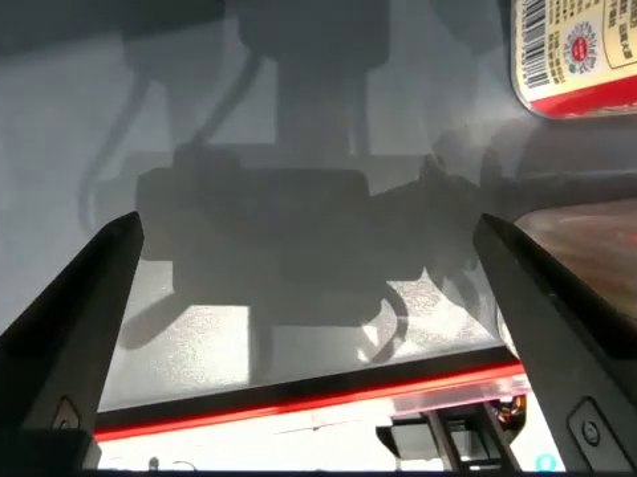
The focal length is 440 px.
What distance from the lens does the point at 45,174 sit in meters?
0.146

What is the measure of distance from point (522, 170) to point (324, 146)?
0.070m

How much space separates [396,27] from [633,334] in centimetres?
11.4

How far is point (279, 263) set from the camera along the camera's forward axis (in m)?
0.157

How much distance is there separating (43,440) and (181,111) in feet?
0.379

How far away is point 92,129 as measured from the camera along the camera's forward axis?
0.146 meters

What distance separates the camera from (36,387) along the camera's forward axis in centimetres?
6.8

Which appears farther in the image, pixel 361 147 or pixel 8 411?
pixel 361 147

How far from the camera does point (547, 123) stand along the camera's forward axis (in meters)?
0.157

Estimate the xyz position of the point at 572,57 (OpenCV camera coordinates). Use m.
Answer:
(0.069, -0.049, 0.124)

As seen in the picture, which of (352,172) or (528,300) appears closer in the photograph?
(528,300)

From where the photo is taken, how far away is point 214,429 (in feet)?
0.528

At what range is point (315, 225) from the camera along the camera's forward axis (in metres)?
0.156

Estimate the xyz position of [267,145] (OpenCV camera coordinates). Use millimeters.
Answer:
(-18, -33, 151)

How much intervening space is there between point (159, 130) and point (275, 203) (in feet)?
0.157

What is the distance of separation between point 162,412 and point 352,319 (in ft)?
0.265

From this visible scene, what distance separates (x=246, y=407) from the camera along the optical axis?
0.160 meters

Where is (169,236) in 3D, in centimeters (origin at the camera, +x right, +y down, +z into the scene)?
(-5.3, -0.1, 15.3)

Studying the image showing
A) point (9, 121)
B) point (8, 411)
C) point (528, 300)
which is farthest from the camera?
point (9, 121)

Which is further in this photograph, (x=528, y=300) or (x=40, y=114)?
(x=40, y=114)

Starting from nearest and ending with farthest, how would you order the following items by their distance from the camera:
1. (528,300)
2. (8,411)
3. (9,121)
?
(8,411)
(528,300)
(9,121)

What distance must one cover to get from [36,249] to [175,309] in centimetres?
5.5

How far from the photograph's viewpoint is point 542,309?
0.327ft
